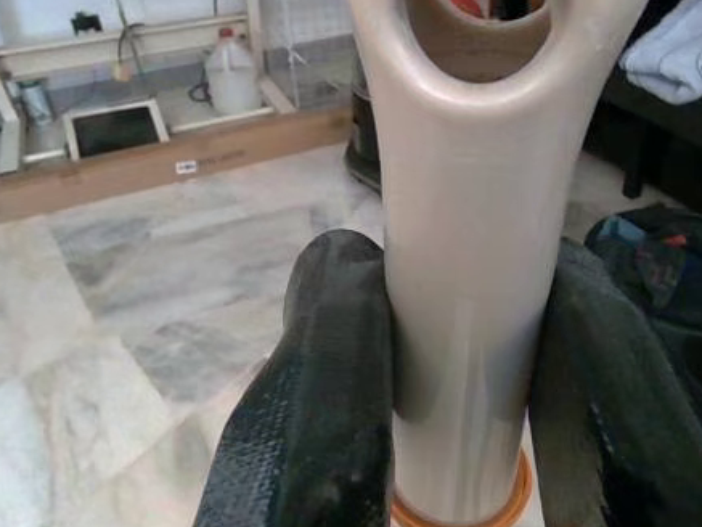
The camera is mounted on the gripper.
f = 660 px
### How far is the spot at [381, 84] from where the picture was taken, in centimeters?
6.5cm

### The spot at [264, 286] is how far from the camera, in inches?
51.9in

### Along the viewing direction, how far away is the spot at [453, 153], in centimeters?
6.3cm

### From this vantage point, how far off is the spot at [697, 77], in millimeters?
868mm

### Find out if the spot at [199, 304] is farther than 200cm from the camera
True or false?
False

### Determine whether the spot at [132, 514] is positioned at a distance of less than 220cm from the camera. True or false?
True

